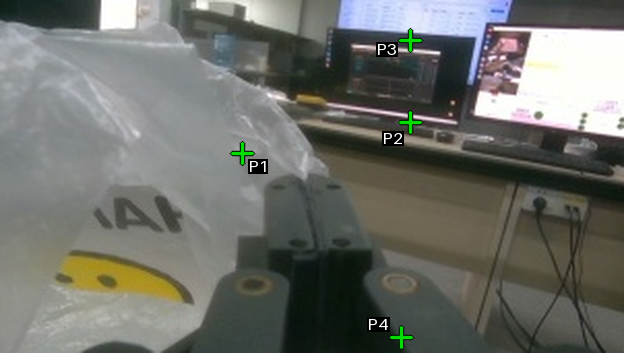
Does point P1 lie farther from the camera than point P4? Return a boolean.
true
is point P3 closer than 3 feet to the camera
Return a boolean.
false
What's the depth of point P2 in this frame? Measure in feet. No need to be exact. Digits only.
7
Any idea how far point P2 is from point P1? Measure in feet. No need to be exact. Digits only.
6
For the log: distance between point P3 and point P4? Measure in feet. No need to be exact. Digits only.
7
